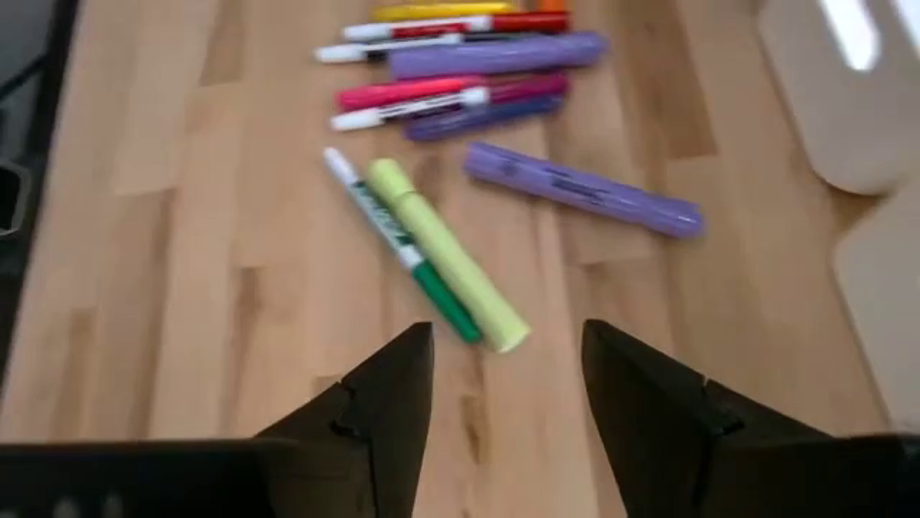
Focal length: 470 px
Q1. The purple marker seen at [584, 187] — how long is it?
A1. Best guess, 12 cm.

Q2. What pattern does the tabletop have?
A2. The tabletop has a wood-grain pattern of joined strips in lighter and darker tones.

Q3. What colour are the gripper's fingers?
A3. The gripper's fingers are black.

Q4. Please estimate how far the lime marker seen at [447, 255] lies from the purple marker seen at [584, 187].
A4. Estimated: 7 cm.

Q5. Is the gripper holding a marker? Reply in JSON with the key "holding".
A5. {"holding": false}

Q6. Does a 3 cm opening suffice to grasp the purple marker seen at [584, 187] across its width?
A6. yep

